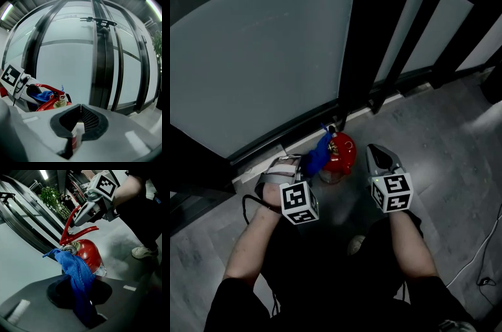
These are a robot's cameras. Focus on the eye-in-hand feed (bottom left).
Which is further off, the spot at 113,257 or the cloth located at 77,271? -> The spot at 113,257
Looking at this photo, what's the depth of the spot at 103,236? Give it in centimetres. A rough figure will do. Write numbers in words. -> Sixty-seven centimetres
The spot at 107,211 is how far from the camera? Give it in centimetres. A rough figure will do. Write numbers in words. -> Twelve centimetres
